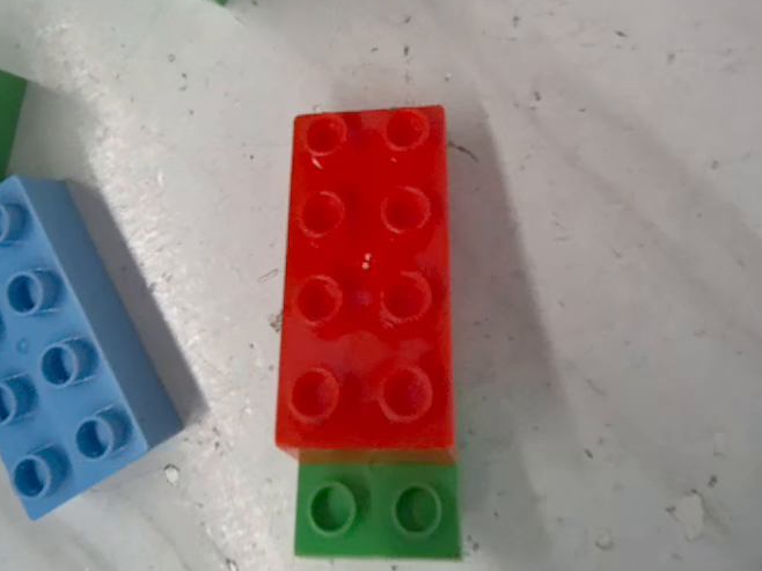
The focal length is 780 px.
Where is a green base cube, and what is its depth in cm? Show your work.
Pixel: (387, 506)
Endpoints: (297, 508), (459, 511)
Apparent size = √((459 − 297)² + (511 − 508)²) = 162 px
Physical size ≈ 3.0 cm
Depth = focal length × physical size / apparent size = 780 × 3.0 / 162 = 14.4 cm
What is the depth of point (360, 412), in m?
0.137
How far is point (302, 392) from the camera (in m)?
0.138
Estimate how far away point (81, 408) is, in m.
0.165
